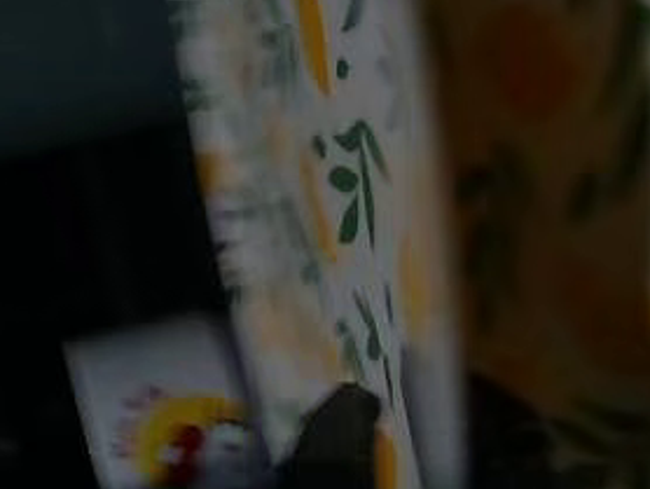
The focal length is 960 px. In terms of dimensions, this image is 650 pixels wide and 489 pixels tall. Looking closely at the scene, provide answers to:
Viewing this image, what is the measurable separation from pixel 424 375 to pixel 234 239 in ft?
0.51

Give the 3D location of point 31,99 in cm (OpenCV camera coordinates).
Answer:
(-11.9, -5.8, 39.2)

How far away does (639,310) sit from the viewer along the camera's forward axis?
0.348 ft

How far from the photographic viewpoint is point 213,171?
0.810ft

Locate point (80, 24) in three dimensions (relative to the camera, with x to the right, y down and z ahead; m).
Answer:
(-0.098, -0.088, 0.388)

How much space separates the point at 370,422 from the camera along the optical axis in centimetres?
9.1

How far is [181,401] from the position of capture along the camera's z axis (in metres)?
0.37

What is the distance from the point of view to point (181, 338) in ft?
1.26

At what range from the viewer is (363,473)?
8.3cm

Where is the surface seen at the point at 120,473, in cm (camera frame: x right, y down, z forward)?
(-7.7, 8.7, 35.9)

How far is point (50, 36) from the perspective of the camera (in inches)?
15.17

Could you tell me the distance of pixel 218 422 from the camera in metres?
0.37

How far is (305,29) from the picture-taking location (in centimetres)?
13.7
